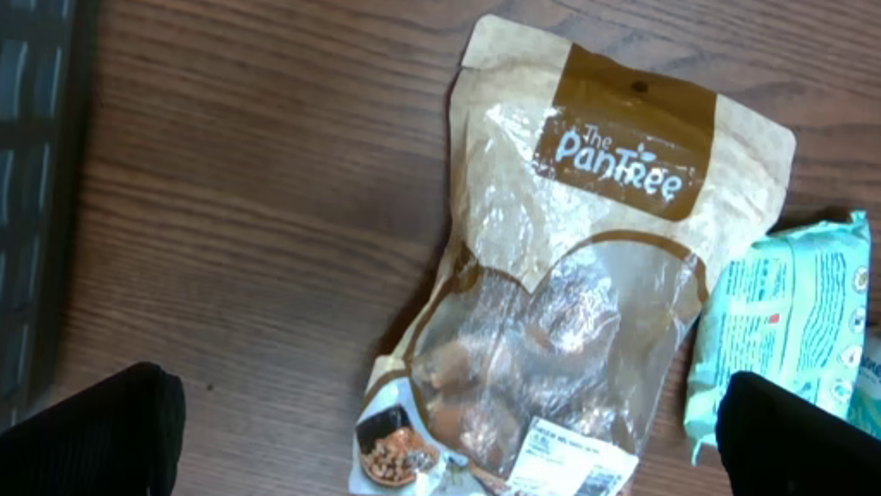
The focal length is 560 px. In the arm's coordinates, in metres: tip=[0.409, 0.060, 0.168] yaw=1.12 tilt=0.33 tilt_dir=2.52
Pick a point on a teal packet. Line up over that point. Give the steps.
Teal packet: at (783, 312)
Spot straight below the gripper: (420, 222)
Gap right in the image ≈ 0.166 m
Gap up in the image ≈ -0.037 m
Image right, in the arm's axes = (cos(yaw), sin(yaw)) = (cos(1.12), sin(1.12)) = (0.436, 0.900)
Image up, in the arm's axes = (-sin(yaw), cos(yaw)) = (-0.900, 0.436)
Move = gap right * image right + gap up * image up = 0.166 * (0.436, 0.900) + (-0.037) * (-0.900, 0.436) = (0.106, 0.133) m
Goal = tip + move = (0.409, 0.060) + (0.106, 0.133) = (0.515, 0.193) m
Distance to move = sqrt(0.106^2 + 0.133^2) = 0.170 m
Lined up already (within 0.02 m)? 0.170 >= 0.02, so no
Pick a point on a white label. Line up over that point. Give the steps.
White label: at (573, 467)
Spot straight below the gripper: (420, 222)
Gap right in the image ≈ 0.068 m
Gap up in the image ≈ -0.105 m
Image right, in the arm's axes = (cos(yaw), sin(yaw)) = (cos(1.12), sin(1.12)) = (0.436, 0.900)
Image up, in the arm's axes = (-sin(yaw), cos(yaw)) = (-0.900, 0.436)
Move = gap right * image right + gap up * image up = 0.068 * (0.436, 0.900) + (-0.105) * (-0.900, 0.436) = (0.124, 0.015) m
Goal = tip + move = (0.409, 0.060) + (0.124, 0.015) = (0.533, 0.075) m
Distance to move = sqrt(0.124^2 + 0.015^2) = 0.125 m
Lined up already (within 0.02 m)? 0.125 >= 0.02, so no
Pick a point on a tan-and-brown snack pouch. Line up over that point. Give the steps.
Tan-and-brown snack pouch: at (620, 171)
Spot straight below the gripper: (420, 222)
Gap right in the image ≈ 0.082 m
Gap up in the image ≈ 0.028 m
Image right, in the arm's axes = (cos(yaw), sin(yaw)) = (cos(1.12), sin(1.12)) = (0.436, 0.900)
Image up, in the arm's axes = (-sin(yaw), cos(yaw)) = (-0.900, 0.436)
Move = gap right * image right + gap up * image up = 0.082 * (0.436, 0.900) + 0.028 * (-0.900, 0.436) = (0.011, 0.086) m
Goal = tip + move = (0.409, 0.060) + (0.011, 0.086) = (0.420, 0.146) m
Distance to move = sqrt(0.011^2 + 0.086^2) = 0.087 m
Lined up already (within 0.02 m)? 0.087 >= 0.02, so no
